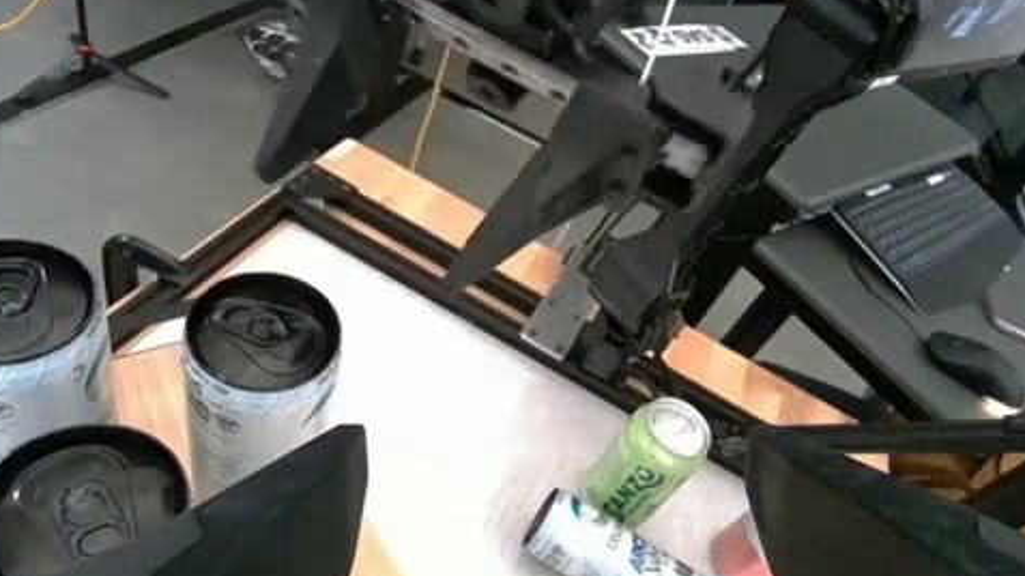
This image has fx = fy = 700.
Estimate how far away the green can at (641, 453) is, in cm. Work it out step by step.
Real size ≈ 6.0 cm
Edges: (617, 434), (679, 484)
Apparent size = sqrt((679 - 617)^2 + (484 - 434)^2) = 80 px
Depth = focal length * real size / apparent size = 700 * 6.0 / 80 = 52.5 cm
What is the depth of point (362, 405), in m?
0.614
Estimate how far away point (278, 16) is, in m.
2.769
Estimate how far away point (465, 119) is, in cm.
261.9
